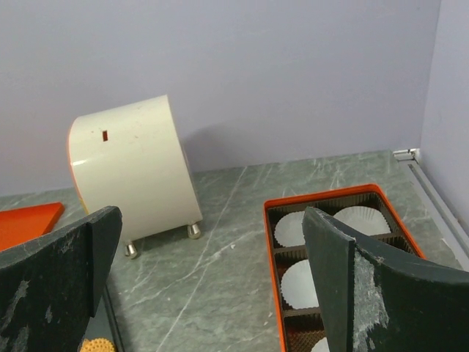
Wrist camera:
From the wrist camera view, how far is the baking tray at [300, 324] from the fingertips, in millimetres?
324 millimetres
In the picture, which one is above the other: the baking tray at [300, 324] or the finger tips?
the finger tips
